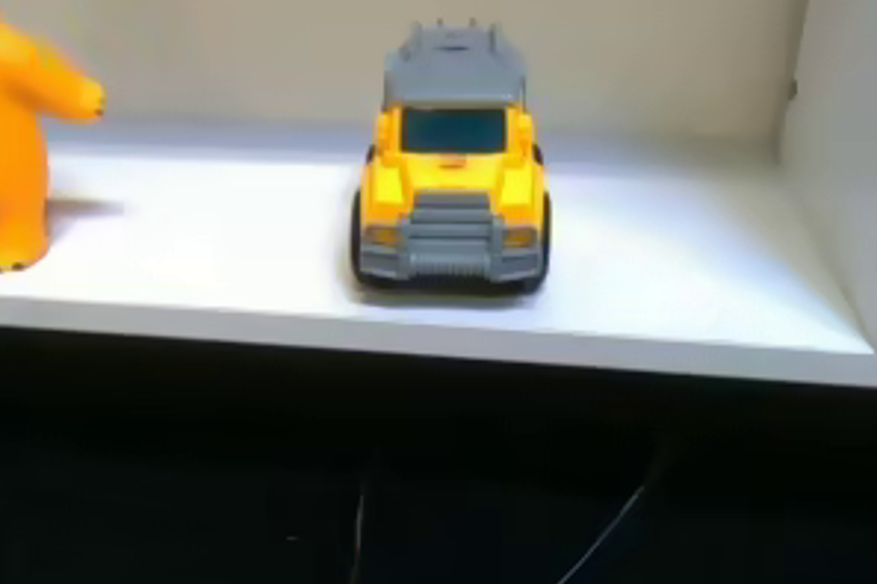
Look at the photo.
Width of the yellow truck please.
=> 5.3 centimeters
